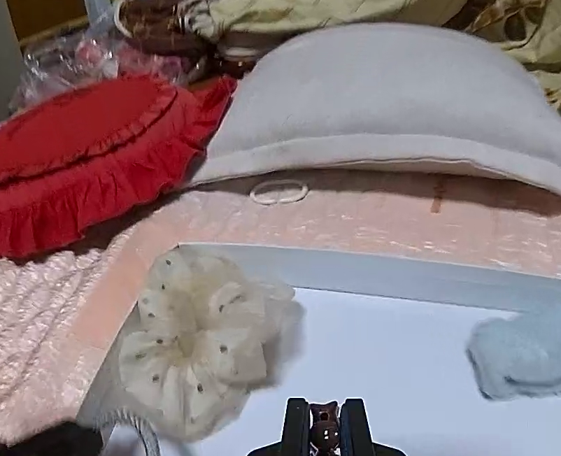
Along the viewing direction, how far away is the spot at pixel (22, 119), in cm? Looks like 46 cm.
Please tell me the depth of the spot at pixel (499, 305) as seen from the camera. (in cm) 26 cm from the camera.
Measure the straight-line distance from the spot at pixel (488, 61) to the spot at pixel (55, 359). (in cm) It comes to 46 cm.
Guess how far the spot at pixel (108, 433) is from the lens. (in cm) Somewhere near 22 cm.
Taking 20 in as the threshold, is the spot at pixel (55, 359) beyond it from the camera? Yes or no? No
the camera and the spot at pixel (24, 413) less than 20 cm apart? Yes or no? No
